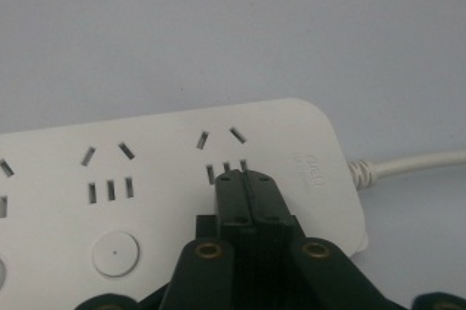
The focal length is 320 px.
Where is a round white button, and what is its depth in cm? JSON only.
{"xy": [115, 249], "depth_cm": 10.3}
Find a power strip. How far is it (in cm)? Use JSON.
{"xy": [43, 215], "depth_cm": 10.6}
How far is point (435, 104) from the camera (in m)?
0.174
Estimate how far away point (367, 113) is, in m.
0.169
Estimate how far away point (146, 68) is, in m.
0.169
